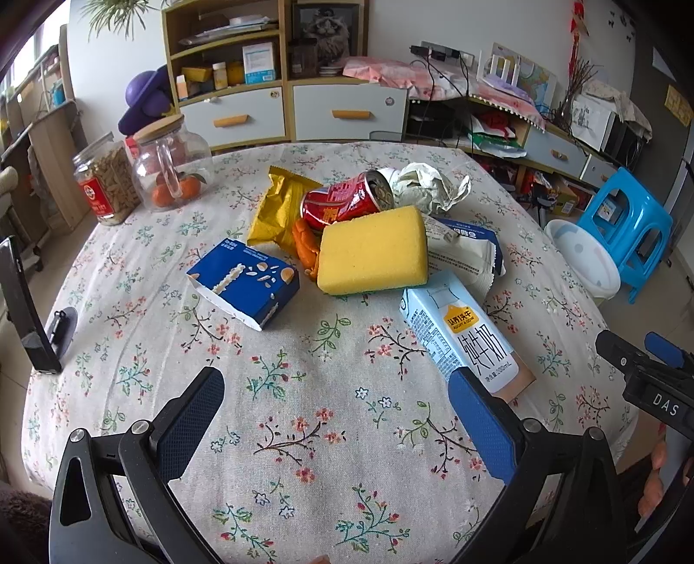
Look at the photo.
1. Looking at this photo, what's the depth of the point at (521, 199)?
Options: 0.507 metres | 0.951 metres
0.951 metres
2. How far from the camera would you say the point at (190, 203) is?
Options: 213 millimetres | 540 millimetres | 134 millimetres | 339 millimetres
339 millimetres
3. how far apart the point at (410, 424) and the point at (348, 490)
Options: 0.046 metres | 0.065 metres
0.065 metres
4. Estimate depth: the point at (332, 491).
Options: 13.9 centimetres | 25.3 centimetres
13.9 centimetres
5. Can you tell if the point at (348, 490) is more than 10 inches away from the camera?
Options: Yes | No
No
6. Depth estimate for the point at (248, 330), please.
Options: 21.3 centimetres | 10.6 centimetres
21.3 centimetres
